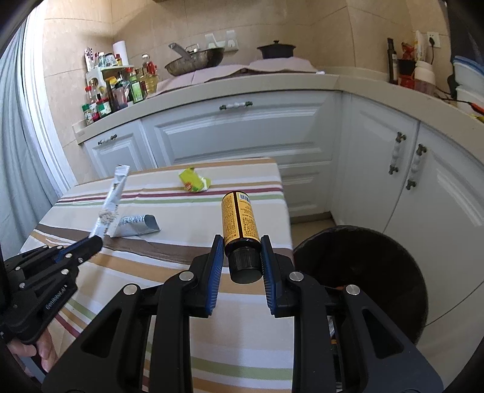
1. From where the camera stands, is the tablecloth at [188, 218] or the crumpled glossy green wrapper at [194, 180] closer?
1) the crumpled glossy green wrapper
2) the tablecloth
2)
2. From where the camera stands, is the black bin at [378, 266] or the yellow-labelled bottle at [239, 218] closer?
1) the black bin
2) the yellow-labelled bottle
2)
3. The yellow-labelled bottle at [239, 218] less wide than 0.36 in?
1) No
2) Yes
1)
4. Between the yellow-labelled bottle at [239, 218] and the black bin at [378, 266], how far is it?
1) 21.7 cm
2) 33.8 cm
2)
